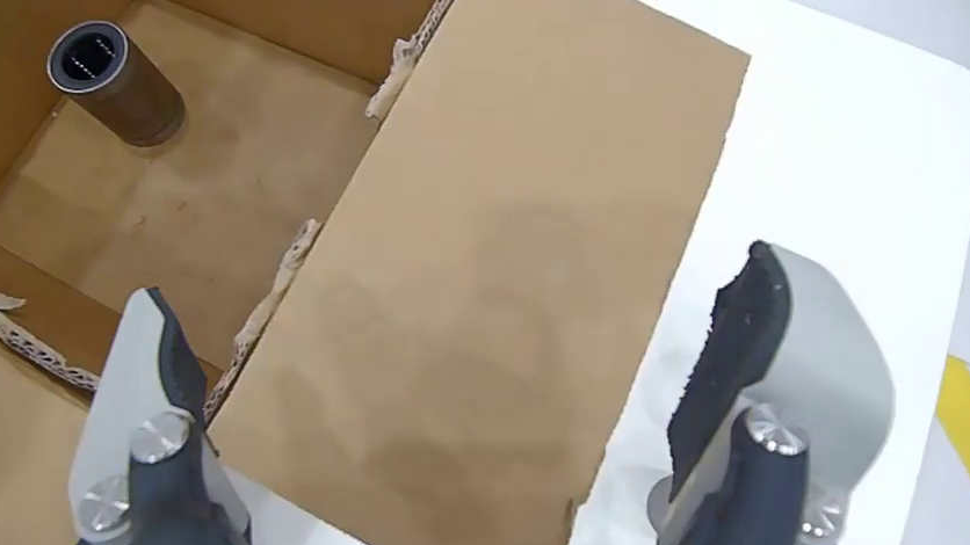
how wide is the small metal cylinder located at (x=95, y=63), more than 10 cm? Return a boolean. -> false
